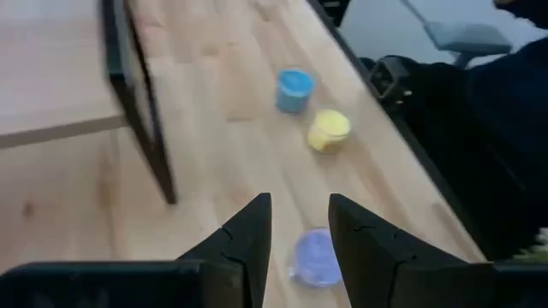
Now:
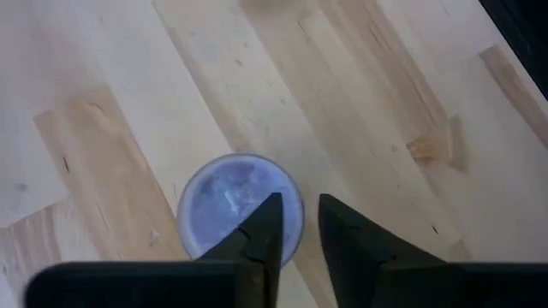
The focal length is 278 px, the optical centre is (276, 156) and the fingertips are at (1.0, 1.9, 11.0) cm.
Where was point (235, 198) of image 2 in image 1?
[319, 248]
